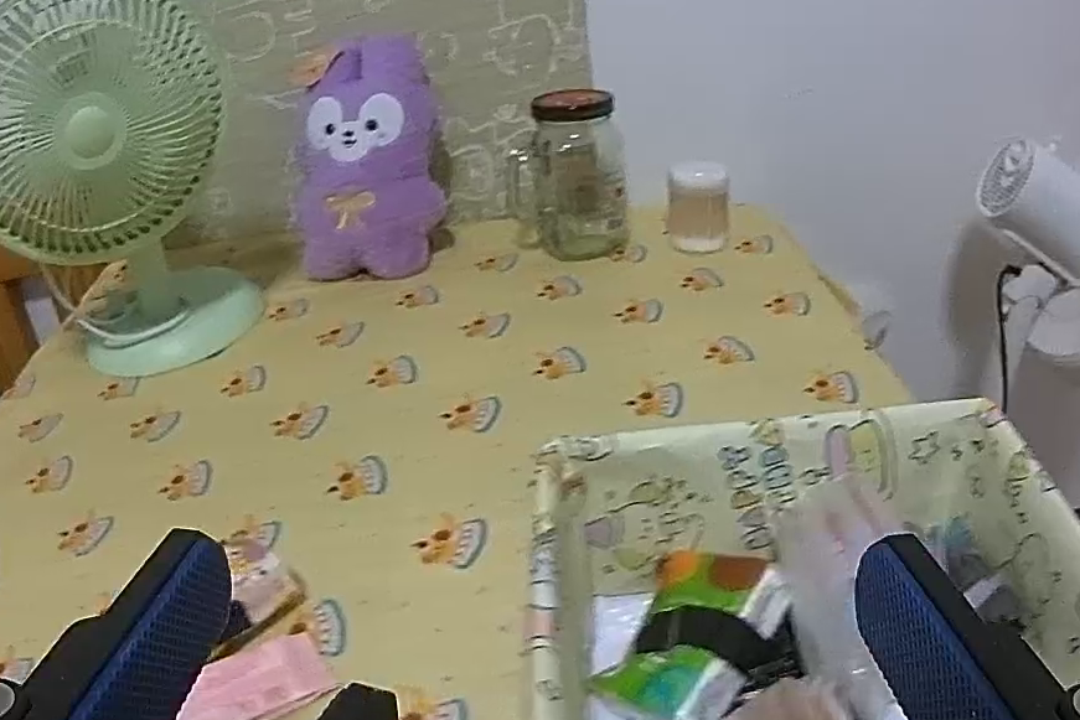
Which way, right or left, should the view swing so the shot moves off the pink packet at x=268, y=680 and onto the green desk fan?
Left.

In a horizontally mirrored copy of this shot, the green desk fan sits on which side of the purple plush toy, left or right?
Right.

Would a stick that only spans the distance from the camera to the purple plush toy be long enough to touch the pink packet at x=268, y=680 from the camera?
Yes.

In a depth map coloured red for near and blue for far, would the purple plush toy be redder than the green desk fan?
No.

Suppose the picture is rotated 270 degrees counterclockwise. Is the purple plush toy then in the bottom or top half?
Top.

